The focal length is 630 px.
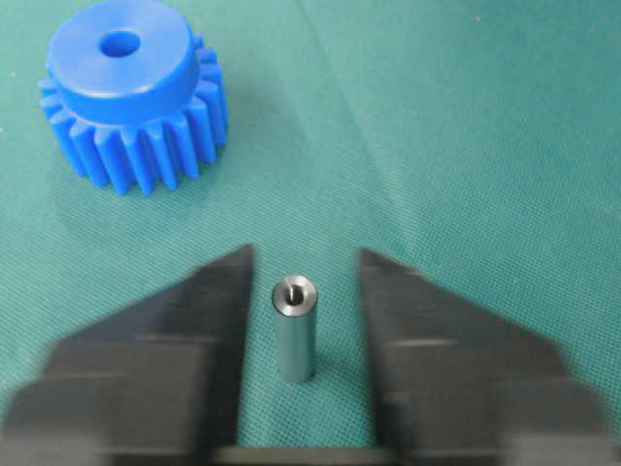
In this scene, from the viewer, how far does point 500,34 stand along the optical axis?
282mm

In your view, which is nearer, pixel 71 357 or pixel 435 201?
pixel 71 357

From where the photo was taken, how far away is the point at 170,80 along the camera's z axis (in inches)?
8.19

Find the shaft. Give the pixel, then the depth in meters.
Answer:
(294, 330), 0.165 meters

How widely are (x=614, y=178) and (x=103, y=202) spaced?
0.193m

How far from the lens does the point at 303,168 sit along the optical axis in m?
0.242

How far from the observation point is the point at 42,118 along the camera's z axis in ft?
0.840

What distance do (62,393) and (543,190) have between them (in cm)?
20.0

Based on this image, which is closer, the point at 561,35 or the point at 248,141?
the point at 248,141

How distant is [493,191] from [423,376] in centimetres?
15.5

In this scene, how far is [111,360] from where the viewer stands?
8.8 centimetres

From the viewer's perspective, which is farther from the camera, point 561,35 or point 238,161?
point 561,35

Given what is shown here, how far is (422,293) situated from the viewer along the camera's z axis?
0.385ft

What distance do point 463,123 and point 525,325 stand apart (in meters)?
0.089

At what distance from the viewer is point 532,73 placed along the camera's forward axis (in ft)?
0.881

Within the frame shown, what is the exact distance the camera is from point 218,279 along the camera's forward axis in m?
0.124

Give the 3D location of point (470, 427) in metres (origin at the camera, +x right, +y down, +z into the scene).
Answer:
(0.020, 0.023, 0.079)

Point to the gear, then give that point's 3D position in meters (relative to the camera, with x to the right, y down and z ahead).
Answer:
[131,91], at (-0.056, -0.049, 0.203)

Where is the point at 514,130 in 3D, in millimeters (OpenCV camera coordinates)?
(83, -45, 252)
